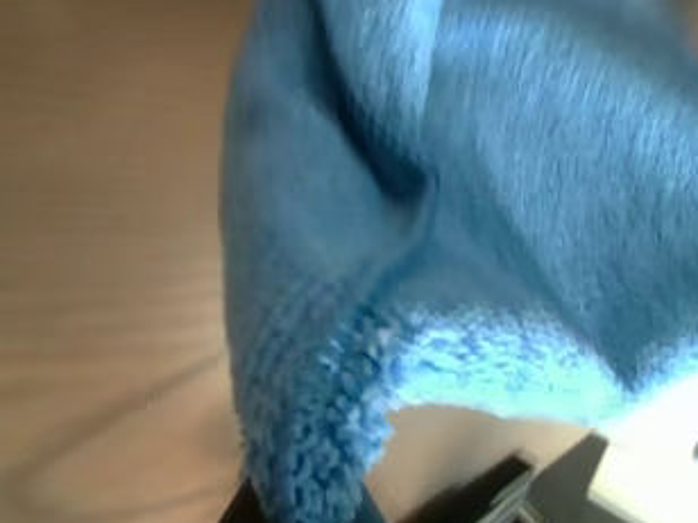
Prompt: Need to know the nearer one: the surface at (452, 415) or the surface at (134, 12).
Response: The surface at (134, 12) is nearer.

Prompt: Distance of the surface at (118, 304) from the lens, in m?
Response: Roughly 0.24 m.

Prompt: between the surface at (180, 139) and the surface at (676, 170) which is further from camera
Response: The surface at (180, 139), I'd say.

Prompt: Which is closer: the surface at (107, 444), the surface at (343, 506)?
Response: That's the surface at (343, 506).

